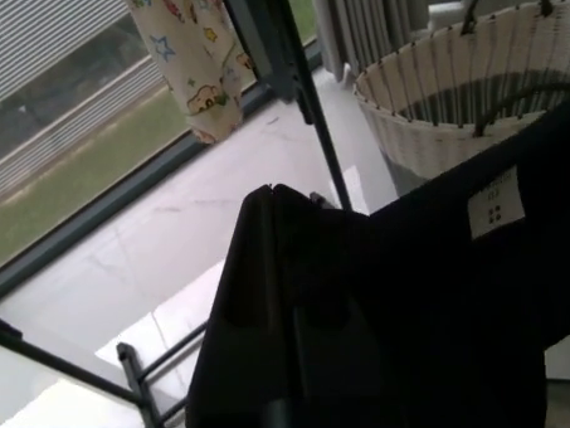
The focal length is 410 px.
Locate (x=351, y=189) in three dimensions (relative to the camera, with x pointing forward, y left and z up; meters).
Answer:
(1.350, -0.206, 0.078)

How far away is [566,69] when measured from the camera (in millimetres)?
903

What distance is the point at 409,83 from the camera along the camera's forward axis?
36.45 inches

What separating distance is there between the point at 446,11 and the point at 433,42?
2.584ft

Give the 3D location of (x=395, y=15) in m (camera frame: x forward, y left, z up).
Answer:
(1.466, -0.374, 0.682)

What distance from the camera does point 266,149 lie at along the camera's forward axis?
61.91 inches

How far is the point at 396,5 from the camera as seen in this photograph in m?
1.450

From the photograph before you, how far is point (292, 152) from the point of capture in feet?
5.019

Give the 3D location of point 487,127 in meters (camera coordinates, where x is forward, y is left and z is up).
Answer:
(0.689, -0.315, 0.136)

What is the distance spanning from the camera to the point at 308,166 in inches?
58.28

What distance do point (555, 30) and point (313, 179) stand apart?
75.4 centimetres

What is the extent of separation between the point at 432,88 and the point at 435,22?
72.6 centimetres

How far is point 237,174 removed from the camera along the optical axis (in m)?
1.526

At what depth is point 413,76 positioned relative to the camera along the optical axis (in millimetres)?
916

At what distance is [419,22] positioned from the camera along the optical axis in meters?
1.504
